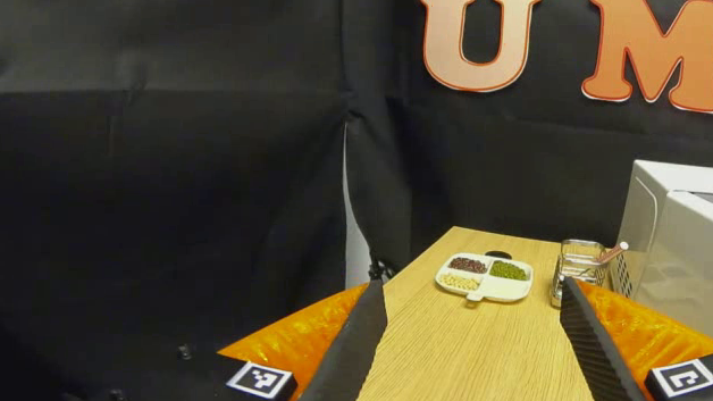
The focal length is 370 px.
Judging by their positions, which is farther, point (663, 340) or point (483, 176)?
point (483, 176)

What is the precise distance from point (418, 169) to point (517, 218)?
13.40 inches

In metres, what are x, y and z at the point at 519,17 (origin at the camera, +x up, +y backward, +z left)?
(0.494, -0.697, -0.371)

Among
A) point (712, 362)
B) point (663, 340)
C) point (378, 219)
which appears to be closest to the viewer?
point (712, 362)

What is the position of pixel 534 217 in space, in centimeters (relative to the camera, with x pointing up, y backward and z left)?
(-6.2, -84.2, -44.2)

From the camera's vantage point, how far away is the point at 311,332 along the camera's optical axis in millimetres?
123

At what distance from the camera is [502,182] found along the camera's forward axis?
2.834 feet

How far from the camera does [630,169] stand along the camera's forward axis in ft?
2.17

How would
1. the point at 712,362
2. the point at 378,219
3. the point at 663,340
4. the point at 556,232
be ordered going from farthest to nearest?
the point at 378,219, the point at 556,232, the point at 663,340, the point at 712,362

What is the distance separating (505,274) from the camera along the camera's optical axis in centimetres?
60.0

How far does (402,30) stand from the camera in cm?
94.7

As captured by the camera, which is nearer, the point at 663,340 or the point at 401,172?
the point at 663,340

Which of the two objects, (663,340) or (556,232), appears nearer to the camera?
(663,340)

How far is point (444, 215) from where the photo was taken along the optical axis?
104.7 cm

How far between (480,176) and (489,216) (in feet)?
0.42

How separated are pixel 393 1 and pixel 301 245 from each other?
2.827 feet

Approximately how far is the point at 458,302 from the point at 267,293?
0.56m

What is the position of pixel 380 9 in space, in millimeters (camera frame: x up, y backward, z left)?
(651, -969, -43)

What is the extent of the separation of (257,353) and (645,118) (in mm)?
870

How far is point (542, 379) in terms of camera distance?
1.110 feet

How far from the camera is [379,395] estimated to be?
13.74 inches

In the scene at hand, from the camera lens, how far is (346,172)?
3.779 ft

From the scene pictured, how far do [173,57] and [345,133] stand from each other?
61.8 cm
